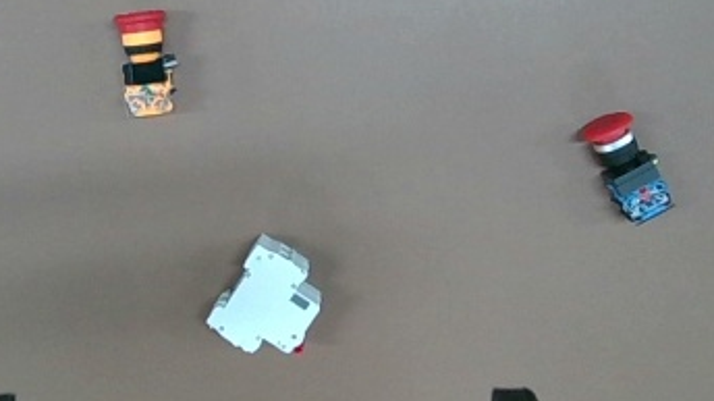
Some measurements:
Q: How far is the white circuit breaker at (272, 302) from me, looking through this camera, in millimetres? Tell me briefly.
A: The camera sees the white circuit breaker at (272, 302) at a depth of 598 mm.
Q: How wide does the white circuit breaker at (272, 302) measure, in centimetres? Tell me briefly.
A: The physical width of the white circuit breaker at (272, 302) comes out to 6 cm.
